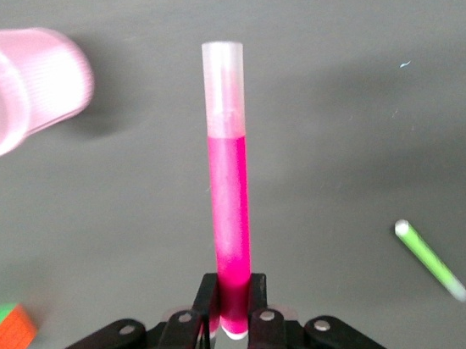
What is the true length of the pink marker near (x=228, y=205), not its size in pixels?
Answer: 12.5 centimeters
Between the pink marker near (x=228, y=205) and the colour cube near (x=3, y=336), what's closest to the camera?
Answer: the pink marker
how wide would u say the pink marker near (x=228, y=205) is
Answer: 1.5 centimeters
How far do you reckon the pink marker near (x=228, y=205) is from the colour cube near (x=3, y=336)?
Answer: 46.3 centimeters
